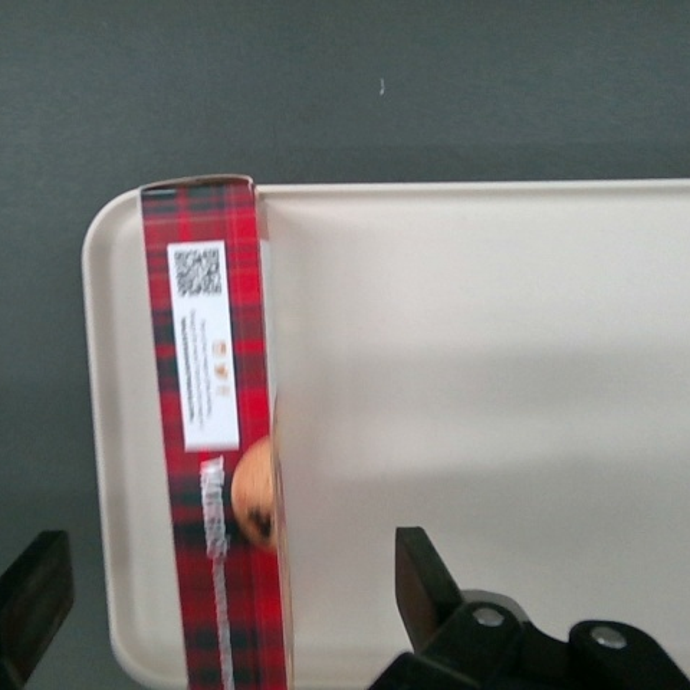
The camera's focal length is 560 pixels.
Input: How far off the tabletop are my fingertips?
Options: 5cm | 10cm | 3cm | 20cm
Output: 10cm
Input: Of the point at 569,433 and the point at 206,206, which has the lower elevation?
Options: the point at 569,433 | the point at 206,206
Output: the point at 569,433
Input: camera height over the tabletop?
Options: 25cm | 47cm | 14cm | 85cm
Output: 25cm
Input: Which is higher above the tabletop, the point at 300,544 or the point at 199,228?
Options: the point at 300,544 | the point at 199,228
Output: the point at 199,228
